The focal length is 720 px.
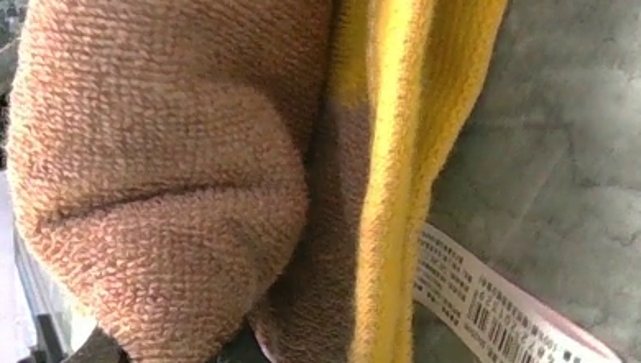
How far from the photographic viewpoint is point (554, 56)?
0.112m

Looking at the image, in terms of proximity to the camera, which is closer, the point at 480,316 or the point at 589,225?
the point at 589,225

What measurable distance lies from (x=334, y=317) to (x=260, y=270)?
23mm

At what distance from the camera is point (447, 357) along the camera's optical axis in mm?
137

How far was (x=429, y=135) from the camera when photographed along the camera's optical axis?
0.399 feet

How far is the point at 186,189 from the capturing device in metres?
0.120

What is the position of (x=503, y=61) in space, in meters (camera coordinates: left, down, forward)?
(-0.029, -0.019, 0.120)

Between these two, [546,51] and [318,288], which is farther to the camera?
[318,288]

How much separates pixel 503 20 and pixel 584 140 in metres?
0.024

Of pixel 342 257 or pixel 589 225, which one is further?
pixel 342 257

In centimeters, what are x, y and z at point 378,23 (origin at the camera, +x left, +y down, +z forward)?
(-0.9, -2.5, 12.0)

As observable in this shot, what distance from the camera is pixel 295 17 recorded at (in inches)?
5.24

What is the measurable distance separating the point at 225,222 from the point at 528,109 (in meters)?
0.051

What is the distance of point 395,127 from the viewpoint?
112 mm

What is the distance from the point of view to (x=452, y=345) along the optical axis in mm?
136

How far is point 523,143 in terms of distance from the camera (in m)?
0.118

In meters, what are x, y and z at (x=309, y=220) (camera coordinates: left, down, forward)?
(0.003, 0.008, 0.147)

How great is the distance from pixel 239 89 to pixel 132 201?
2.8 cm

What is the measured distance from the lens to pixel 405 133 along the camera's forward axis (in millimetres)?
113

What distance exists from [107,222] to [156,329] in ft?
0.064
